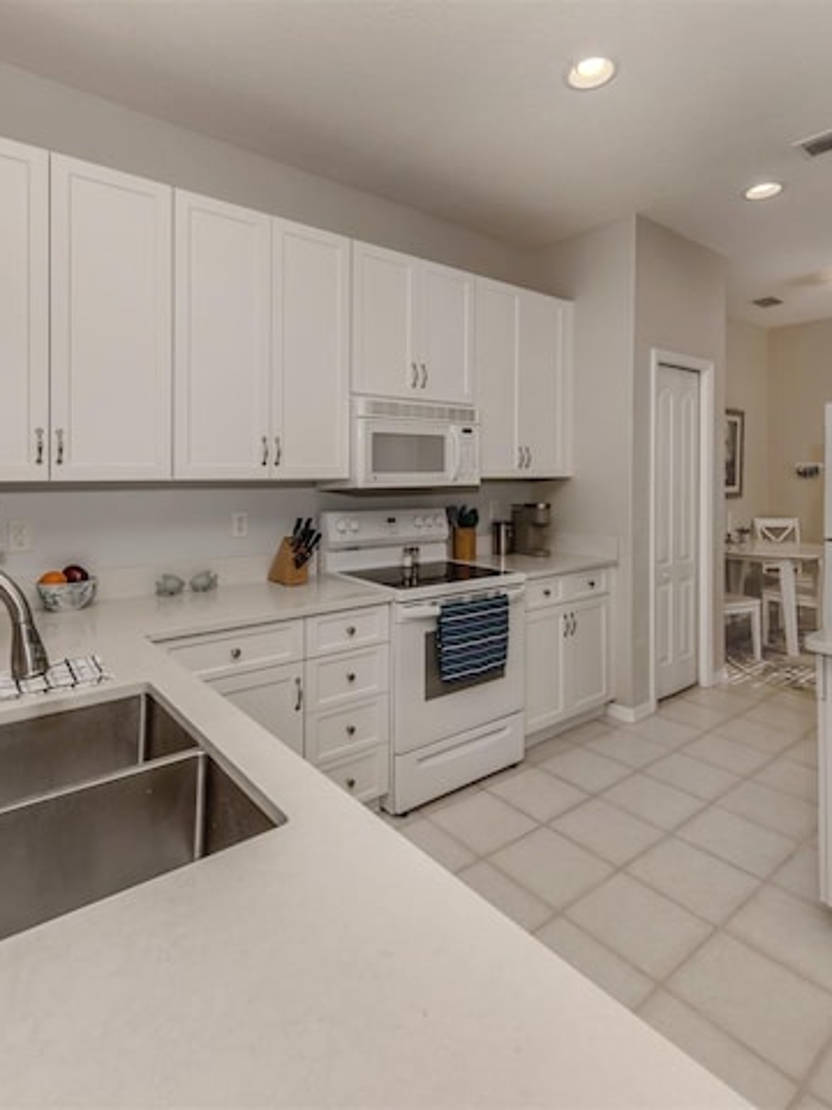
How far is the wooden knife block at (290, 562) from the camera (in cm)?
291.8
